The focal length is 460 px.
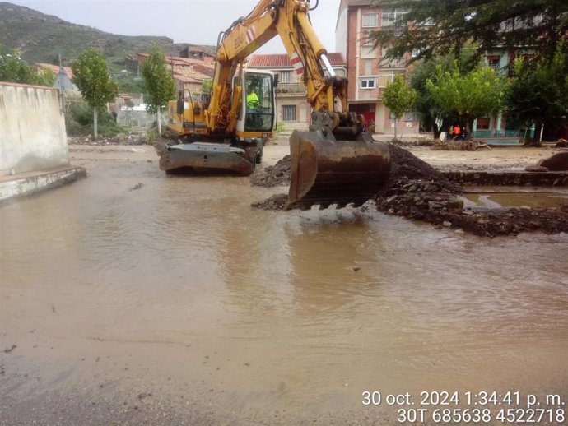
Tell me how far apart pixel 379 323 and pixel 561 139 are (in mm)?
28423

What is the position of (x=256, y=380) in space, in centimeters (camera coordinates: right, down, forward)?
(-17, 106, 289)

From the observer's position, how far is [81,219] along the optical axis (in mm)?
7215

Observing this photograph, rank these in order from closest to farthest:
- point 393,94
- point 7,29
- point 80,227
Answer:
1. point 80,227
2. point 393,94
3. point 7,29

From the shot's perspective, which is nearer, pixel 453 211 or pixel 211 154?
pixel 453 211

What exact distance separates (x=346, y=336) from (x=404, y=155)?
7901mm

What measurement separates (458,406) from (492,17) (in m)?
6.61

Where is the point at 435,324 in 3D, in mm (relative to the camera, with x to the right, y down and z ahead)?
(1191, 880, 3613)

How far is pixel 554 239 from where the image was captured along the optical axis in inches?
238

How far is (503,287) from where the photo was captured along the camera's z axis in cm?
438

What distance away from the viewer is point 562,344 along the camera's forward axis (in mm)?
3289

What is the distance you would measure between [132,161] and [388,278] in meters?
12.8

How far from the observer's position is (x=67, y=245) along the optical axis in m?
5.80

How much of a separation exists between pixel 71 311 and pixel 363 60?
36.7 metres

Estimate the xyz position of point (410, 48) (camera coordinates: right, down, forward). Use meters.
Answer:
(2.31, -3.02, 8.38)

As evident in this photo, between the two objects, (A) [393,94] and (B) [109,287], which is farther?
(A) [393,94]

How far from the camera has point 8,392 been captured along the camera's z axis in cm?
277

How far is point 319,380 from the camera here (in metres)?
2.88

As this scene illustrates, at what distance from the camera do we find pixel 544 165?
11789 millimetres

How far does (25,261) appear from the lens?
5.17 meters

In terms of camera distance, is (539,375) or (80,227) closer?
(539,375)

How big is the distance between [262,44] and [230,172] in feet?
11.2

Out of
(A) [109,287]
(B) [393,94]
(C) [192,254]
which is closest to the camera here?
(A) [109,287]
